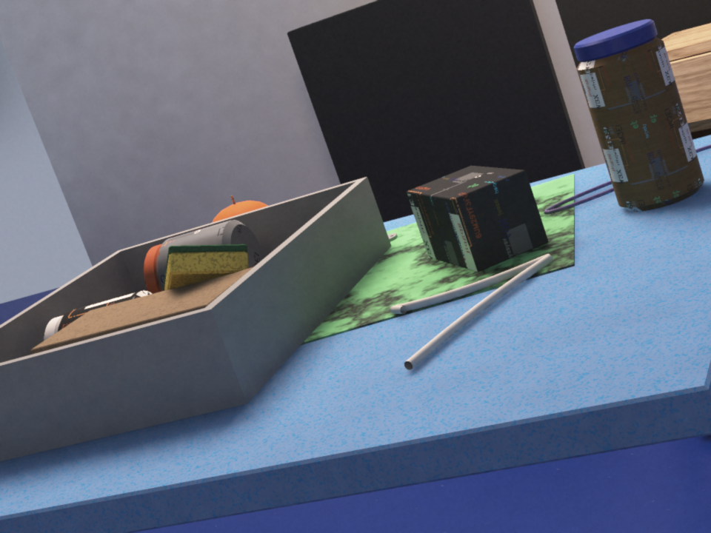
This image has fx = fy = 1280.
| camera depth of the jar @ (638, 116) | 41.2 inches. |
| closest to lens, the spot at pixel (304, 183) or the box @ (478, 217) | The box @ (478, 217). |
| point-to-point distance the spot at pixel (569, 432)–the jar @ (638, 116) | 16.5 inches. |
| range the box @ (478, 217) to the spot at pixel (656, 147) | 6.2 inches. |
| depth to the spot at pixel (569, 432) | 27.8 inches. |
